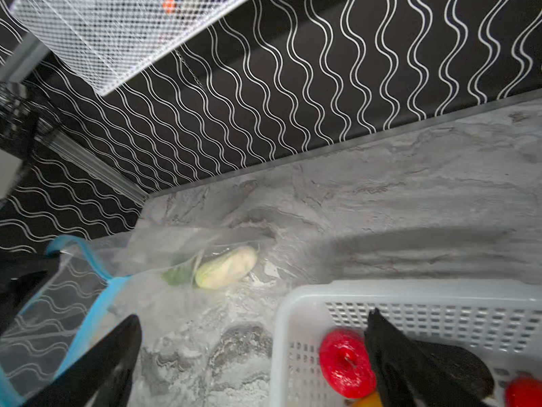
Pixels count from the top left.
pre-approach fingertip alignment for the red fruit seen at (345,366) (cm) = right 10; down 17
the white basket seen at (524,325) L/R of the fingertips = right
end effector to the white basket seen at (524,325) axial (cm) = 6
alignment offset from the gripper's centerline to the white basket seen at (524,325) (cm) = right 22; down 8
